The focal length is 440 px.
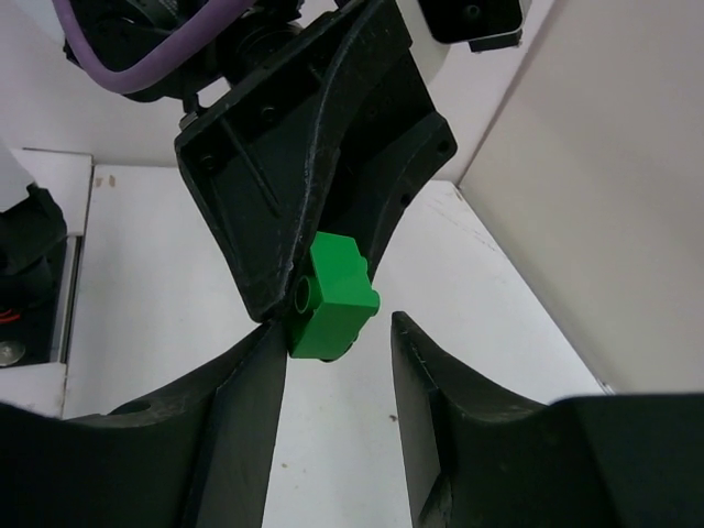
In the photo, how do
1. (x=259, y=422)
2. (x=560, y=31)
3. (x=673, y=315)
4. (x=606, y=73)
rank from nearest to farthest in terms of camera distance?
(x=259, y=422), (x=673, y=315), (x=606, y=73), (x=560, y=31)

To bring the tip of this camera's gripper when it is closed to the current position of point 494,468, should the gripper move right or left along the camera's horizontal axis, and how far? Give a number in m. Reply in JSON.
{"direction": "right", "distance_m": 0.021}

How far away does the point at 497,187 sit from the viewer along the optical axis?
881mm

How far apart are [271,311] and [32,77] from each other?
68.9 centimetres

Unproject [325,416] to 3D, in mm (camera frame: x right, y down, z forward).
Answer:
(-34, 172, 500)

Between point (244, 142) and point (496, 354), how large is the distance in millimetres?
557

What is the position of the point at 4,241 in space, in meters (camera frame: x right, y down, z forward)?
(-0.325, -0.024, 0.399)

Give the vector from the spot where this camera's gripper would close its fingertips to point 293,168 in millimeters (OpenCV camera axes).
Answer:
(-16, -54, 5)

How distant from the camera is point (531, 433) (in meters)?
0.038

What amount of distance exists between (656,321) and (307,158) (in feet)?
2.095

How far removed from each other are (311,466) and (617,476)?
0.471 m

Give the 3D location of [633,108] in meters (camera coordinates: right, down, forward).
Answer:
(0.405, -0.231, 0.625)

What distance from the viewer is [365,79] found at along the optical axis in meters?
0.162

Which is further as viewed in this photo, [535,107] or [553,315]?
[535,107]

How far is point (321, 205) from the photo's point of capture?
14.9 cm

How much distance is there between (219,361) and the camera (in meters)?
0.102

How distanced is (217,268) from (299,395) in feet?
0.727

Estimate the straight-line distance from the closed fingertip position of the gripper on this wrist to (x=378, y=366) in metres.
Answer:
0.434

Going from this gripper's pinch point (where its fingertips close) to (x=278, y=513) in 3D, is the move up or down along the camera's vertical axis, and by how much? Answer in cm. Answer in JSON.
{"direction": "down", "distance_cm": 21.8}

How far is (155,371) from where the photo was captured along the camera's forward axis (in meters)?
0.485

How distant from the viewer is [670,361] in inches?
22.93

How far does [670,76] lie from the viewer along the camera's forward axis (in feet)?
1.894

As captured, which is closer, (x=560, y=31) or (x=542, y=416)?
(x=542, y=416)

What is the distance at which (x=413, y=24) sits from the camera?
0.189 m

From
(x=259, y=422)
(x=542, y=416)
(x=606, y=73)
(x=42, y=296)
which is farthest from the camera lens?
(x=606, y=73)

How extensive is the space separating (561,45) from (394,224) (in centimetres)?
73.0
